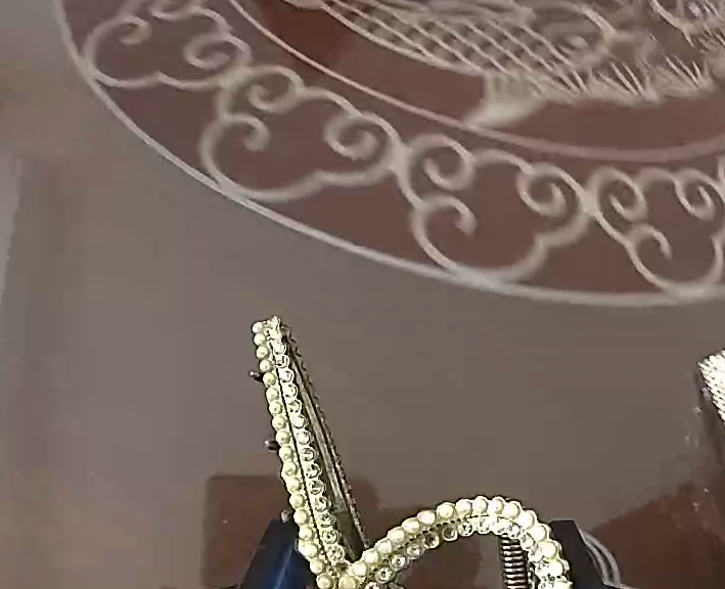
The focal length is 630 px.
What's the camera's distance to the spot at (559, 330)?
a. 335mm
b. 166mm
c. 1365mm
d. 677mm
b
In three-dimensional space, how far apart are the spot at (559, 330) and the spot at (697, 502)?
a. 65mm
b. 106mm
c. 39mm
a
Estimate the distance from the camera to the spot at (455, 344).
a. 273mm
b. 162mm
b
How far away does the spot at (481, 420) sit from the point where this was shot?
a. 155mm
b. 75mm
a
